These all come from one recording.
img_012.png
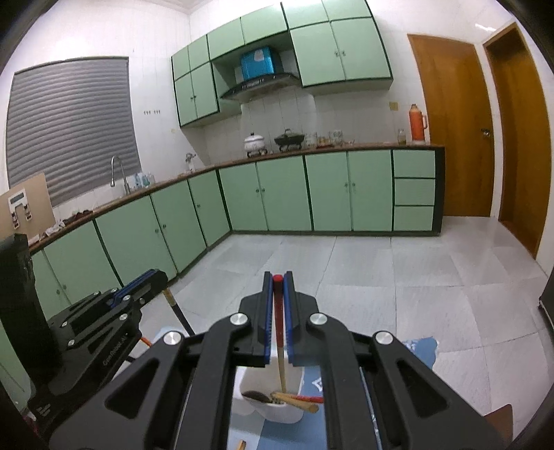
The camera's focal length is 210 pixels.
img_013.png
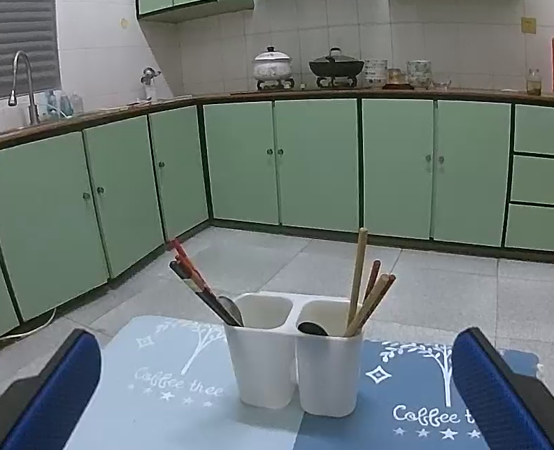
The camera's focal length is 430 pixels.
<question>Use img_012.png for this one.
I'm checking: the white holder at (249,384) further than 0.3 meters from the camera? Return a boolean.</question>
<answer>False</answer>
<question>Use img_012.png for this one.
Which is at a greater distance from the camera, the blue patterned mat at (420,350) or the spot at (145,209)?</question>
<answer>The spot at (145,209).</answer>
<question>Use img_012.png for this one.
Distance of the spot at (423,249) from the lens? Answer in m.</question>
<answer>1.39 meters.</answer>
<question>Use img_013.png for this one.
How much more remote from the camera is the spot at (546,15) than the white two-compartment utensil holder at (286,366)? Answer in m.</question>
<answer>1.36 meters.</answer>
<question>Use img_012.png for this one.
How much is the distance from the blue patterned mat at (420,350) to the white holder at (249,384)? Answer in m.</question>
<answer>0.32 meters.</answer>
